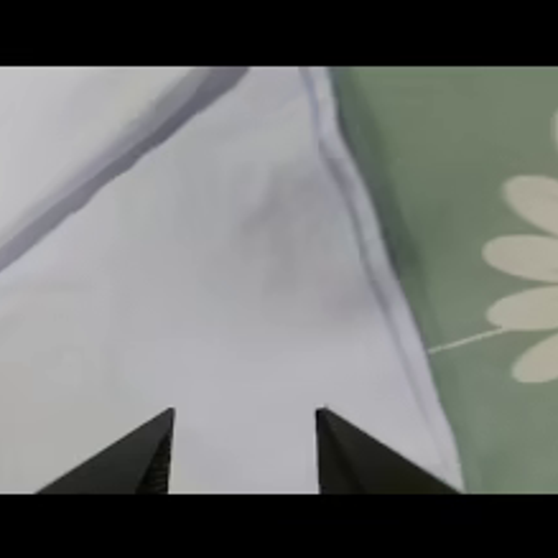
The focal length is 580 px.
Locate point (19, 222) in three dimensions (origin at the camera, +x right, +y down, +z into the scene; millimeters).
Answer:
(-160, -35, 353)

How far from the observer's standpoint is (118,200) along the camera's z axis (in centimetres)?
30.8

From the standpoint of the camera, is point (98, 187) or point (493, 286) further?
point (98, 187)

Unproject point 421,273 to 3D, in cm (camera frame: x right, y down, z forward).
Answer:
(5.4, -0.2, 22.7)

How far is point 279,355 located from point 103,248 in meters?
0.12

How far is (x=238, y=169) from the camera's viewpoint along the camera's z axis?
262 millimetres

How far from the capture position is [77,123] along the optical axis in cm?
31.2

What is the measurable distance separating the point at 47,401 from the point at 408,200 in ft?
0.93

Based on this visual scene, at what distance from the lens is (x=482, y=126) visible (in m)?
0.20

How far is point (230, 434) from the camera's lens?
30.3 centimetres

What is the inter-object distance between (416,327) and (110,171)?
17.8 centimetres

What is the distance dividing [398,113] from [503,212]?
2.01 inches

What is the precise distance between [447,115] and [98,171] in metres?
0.19

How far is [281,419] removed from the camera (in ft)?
0.92

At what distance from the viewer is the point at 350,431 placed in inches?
6.80

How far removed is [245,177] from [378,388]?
10.9cm

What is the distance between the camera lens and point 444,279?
8.78 inches

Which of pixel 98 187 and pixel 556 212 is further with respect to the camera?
pixel 98 187

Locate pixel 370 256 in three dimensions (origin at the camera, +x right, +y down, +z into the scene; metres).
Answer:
(0.036, -0.009, 0.237)

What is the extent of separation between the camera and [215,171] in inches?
10.58
